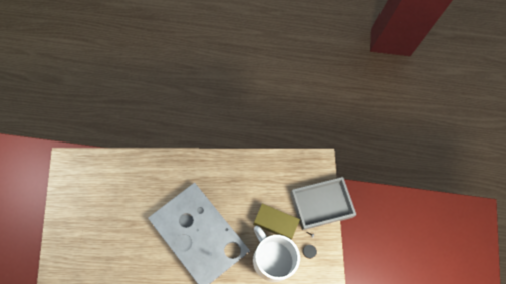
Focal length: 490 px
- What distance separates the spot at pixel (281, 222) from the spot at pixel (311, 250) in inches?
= 4
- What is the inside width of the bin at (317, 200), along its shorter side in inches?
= 3
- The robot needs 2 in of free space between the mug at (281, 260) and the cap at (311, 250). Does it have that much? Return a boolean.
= false
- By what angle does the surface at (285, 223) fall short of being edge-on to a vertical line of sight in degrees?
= 90
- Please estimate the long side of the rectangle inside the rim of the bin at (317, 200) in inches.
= 4
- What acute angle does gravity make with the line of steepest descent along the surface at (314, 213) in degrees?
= 90
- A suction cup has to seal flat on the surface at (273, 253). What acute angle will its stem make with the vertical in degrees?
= 0
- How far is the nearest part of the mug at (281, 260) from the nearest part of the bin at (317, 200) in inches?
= 2
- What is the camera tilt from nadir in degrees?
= 21
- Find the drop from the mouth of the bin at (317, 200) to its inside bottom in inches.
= 1
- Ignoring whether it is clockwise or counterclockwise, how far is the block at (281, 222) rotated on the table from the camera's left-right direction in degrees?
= 22
